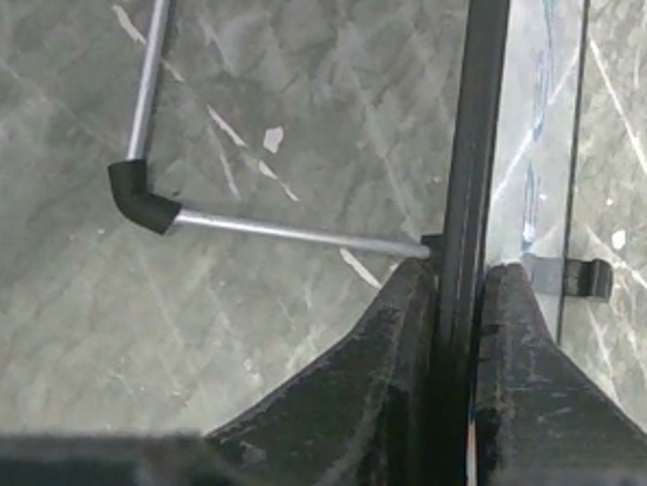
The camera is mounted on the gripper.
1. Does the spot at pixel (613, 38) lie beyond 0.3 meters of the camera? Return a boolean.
True
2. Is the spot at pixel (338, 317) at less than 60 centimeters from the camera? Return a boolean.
True
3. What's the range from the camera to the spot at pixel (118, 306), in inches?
Approximately 11.5 inches.
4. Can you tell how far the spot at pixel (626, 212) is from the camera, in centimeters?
Approximately 35.6 centimeters.
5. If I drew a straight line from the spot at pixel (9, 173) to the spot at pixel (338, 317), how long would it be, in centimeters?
Approximately 10.6 centimeters.
